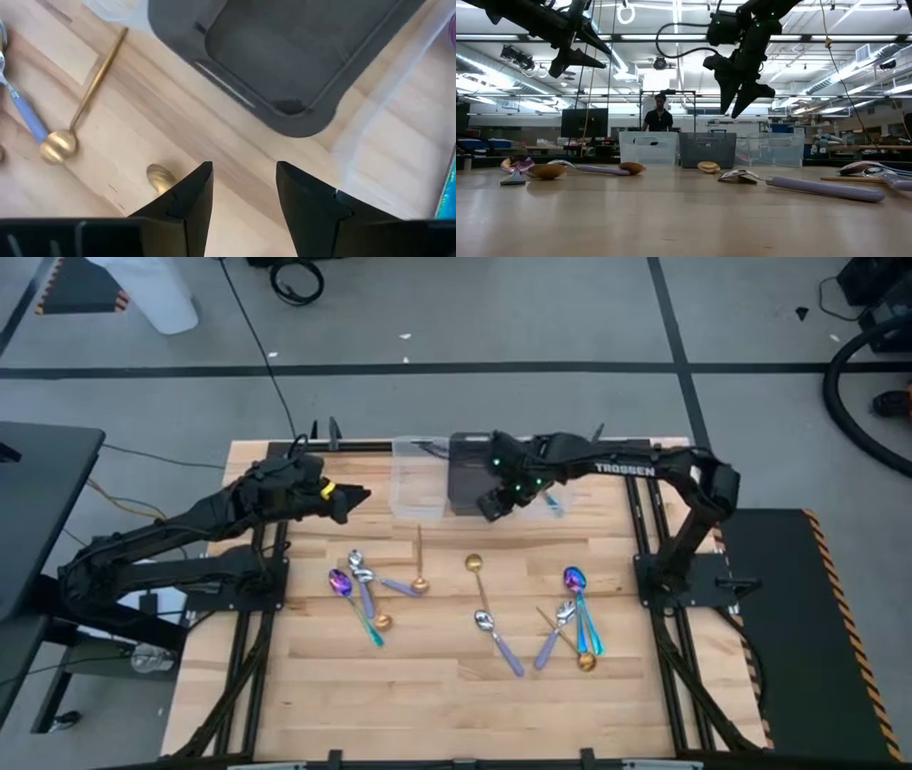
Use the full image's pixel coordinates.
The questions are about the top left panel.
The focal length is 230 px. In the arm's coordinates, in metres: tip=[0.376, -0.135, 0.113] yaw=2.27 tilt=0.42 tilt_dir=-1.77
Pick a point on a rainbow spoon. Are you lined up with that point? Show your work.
Rainbow spoon: at (450, 175)
Where the gripper would land: (268, 145)
Offset right in the picture ≈ 0.152 m
Offset up in the picture ≈ -0.022 m
Picture right, in the arm's axes = (cos(yaw), sin(yaw)) = (cos(2.27), sin(2.27)) = (-0.644, 0.765)
Picture up, in the arm's axes = (-sin(yaw), cos(yaw)) = (-0.765, -0.644)
Move = offset right × picture right + offset up × picture up = 0.152 × (-0.644, 0.765) + (-0.022) × (-0.765, -0.644) = (-0.081, 0.130) m
New position = tip + move = (0.376, -0.135) + (-0.081, 0.130) = (0.295, -0.005) m
Distance to move = √((-0.081)² + 0.130²) = 0.153 m
Lined up (within 0.02 m)? 0.153 ≥ 0.02, so no
